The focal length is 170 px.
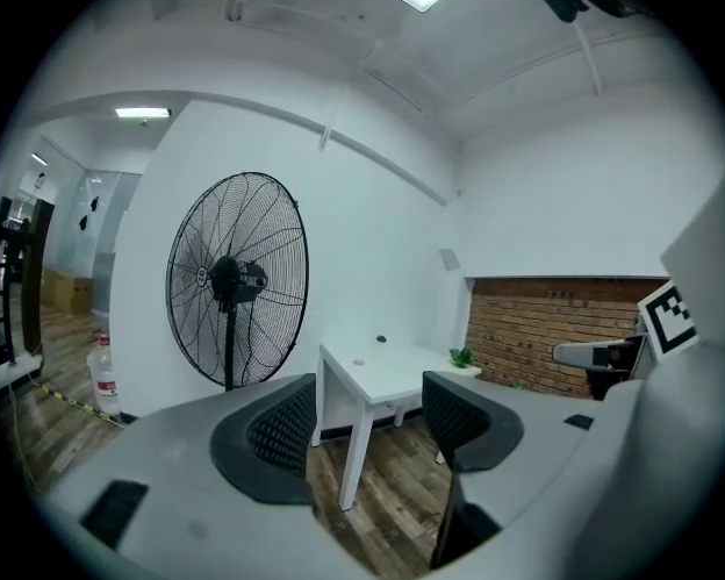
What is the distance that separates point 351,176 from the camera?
3.458ft

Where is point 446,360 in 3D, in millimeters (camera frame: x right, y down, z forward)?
(525, 446, 986)

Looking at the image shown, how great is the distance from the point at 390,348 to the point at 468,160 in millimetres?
2040

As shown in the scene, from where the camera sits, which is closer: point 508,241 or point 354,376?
point 354,376

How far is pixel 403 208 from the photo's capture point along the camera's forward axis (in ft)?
4.185

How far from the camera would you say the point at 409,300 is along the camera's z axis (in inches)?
52.34

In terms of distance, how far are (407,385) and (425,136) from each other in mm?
2024

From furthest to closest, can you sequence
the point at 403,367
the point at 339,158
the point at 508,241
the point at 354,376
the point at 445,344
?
1. the point at 445,344
2. the point at 508,241
3. the point at 339,158
4. the point at 403,367
5. the point at 354,376

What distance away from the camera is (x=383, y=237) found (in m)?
1.197

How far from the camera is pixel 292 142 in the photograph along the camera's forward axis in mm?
850

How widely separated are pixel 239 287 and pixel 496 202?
1.869m

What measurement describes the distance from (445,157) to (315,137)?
133.7 cm

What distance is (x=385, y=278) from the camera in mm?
1211

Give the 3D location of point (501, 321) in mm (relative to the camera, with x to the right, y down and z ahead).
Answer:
(1133, 259, 1190)

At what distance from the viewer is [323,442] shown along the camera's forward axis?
97.3 centimetres

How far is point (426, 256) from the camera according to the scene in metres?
1.411

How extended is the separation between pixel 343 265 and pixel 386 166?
863 millimetres

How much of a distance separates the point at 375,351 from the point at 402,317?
40.0 centimetres

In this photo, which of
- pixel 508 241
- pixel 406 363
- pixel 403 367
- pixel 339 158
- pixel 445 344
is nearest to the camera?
pixel 403 367

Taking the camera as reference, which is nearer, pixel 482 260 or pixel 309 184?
pixel 309 184

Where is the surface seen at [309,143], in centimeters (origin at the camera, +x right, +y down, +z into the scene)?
(-34.3, -93.1, 90.1)

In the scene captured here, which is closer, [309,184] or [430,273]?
[309,184]

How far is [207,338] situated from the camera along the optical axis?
587mm
